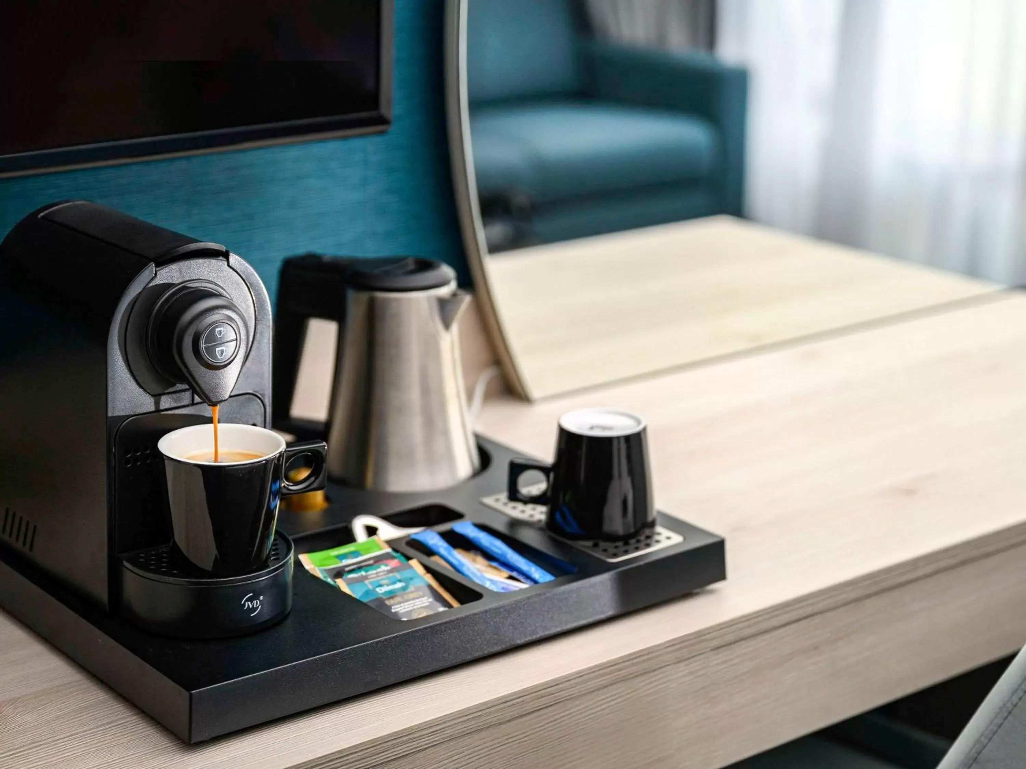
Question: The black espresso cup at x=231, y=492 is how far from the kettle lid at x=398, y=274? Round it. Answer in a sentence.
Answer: In the real scene, the kettle lid at x=398, y=274 and the black espresso cup at x=231, y=492 are separated by 1ft, point to point.

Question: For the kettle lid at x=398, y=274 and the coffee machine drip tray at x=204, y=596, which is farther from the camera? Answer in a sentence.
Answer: Measured from the camera, the farther of the kettle lid at x=398, y=274 and the coffee machine drip tray at x=204, y=596 is the kettle lid.

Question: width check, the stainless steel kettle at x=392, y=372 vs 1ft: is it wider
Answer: no

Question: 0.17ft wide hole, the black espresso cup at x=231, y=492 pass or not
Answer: no

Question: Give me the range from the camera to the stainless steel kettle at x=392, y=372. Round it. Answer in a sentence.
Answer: From the viewpoint of this photo, the stainless steel kettle at x=392, y=372 is 5ft away.

